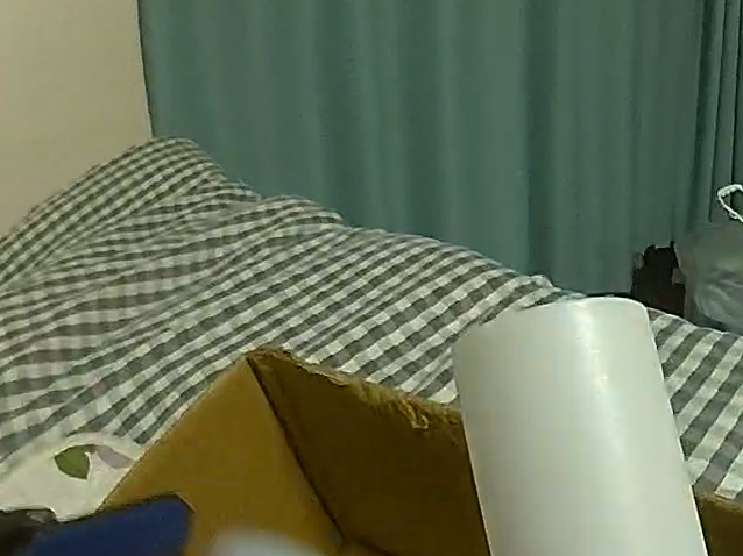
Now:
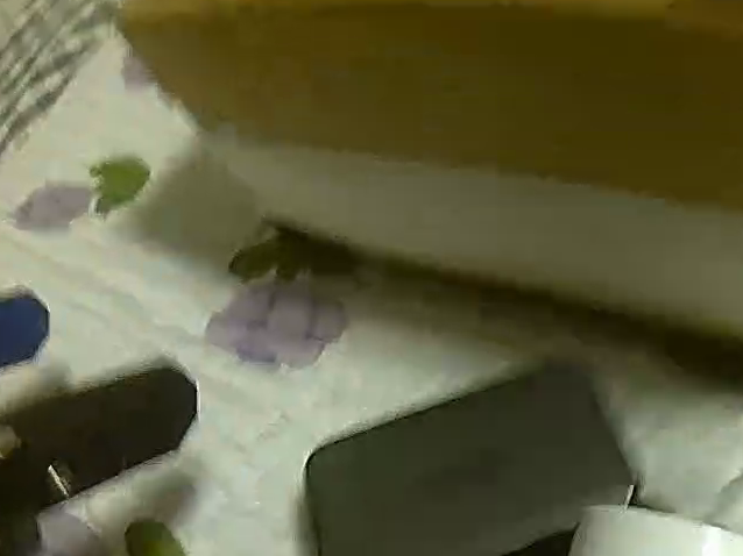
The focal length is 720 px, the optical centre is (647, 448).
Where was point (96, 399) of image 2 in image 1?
moved
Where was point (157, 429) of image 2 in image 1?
moved
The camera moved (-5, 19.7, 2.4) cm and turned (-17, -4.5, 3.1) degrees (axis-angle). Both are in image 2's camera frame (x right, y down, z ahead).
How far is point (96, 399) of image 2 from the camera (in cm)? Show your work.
Same point in image 1: it moved, so can't triangulate
Depth by eye ≈ 10.0 cm
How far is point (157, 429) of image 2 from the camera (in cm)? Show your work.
Same point in image 1: it moved, so can't triangulate
Depth by eye ≈ 11.2 cm
